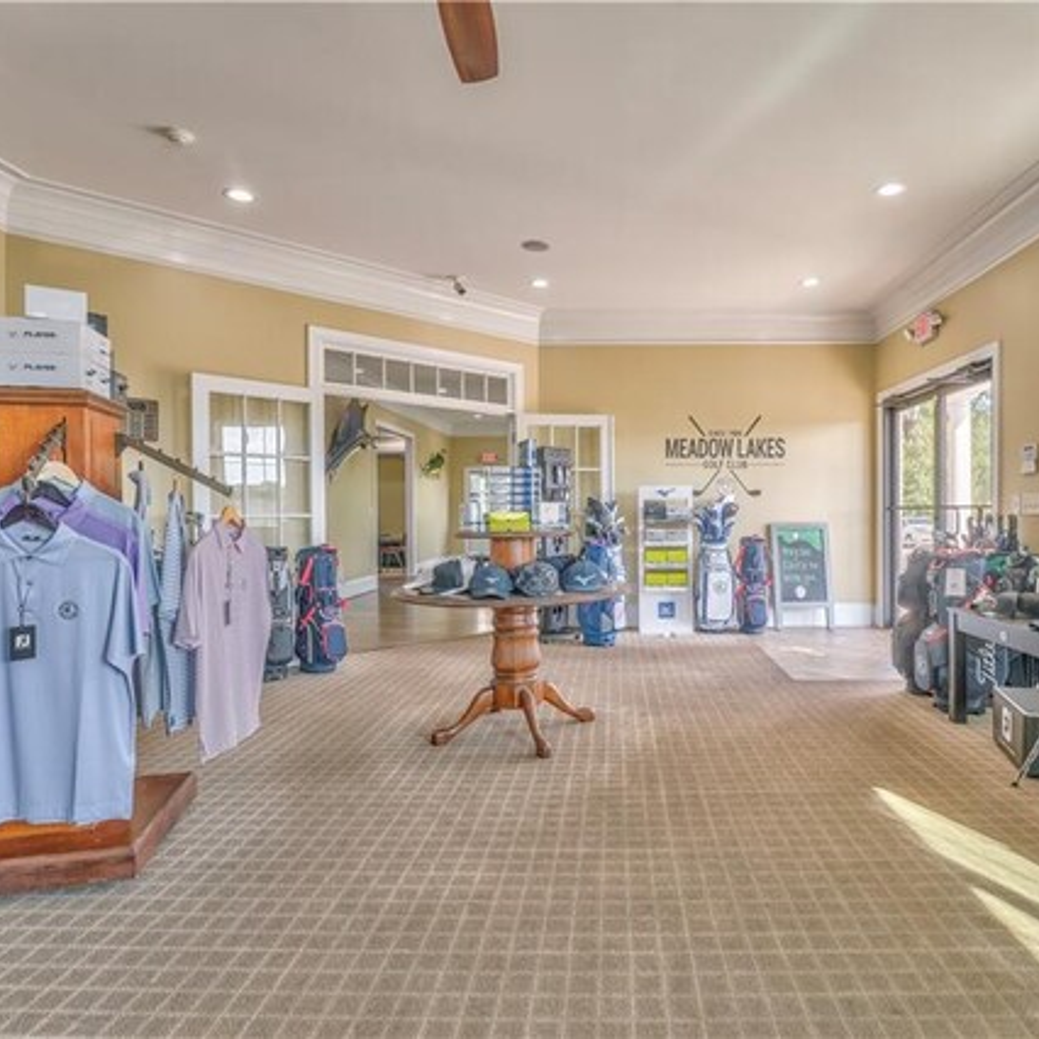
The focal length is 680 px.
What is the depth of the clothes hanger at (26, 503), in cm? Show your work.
Edge pixels: (0, 520), (55, 521)
Physical span ≈ 17.0 cm
Span in the image = sqrt((55 - 0)^2 + (521 - 520)^2) = 55 px
Depth = focal length * physical span / span in the image = 680 * 17.0 / 55 = 210.2 cm
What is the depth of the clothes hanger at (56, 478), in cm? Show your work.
Edge pixels: (38, 471), (82, 484)
Physical span ≈ 14.8 cm
Span in the image = sqrt((82 - 38)^2 + (484 - 471)^2) = 46 px
Depth = focal length * physical span / span in the image = 680 * 14.8 / 46 = 218.8 cm
